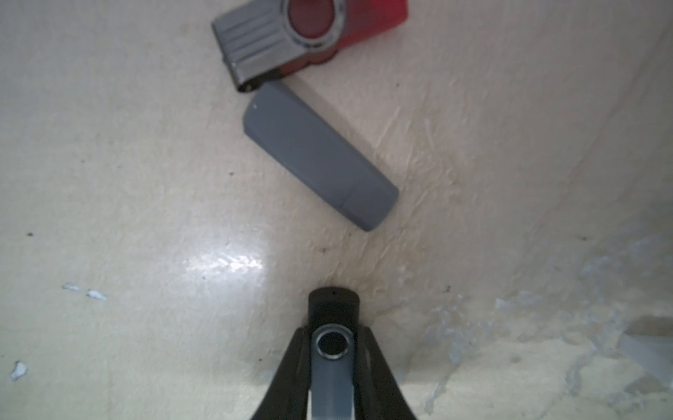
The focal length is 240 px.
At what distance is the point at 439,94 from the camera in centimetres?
7.9

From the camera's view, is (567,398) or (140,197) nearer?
(140,197)

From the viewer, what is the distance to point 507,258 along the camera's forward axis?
0.093 metres

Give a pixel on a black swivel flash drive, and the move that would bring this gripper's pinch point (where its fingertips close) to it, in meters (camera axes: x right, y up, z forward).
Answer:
[334,308], offset (0.000, 0.016, -0.008)

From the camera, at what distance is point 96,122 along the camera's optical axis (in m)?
0.079

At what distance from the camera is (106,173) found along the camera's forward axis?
8.3cm

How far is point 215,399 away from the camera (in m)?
0.105

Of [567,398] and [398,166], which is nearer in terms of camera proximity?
[398,166]

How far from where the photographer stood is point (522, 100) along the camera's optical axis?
0.263 ft

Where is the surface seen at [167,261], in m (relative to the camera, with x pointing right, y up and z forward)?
(-0.063, -0.019, 0.091)

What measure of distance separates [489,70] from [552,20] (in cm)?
2.3

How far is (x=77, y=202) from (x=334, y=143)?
9.5cm

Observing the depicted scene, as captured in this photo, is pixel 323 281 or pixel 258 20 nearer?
pixel 258 20

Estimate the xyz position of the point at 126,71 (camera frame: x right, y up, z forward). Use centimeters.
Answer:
(-6.7, 4.1, 7.6)

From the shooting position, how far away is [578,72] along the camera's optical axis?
0.079m

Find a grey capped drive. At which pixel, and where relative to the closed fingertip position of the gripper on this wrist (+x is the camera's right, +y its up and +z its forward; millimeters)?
(319, 156), offset (-5, 66, -19)

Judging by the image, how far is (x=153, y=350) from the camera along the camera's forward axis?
99mm

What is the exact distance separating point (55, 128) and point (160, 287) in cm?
6.1

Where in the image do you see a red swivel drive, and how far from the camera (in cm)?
(310, 37), 6.7 cm

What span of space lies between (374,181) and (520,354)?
100mm
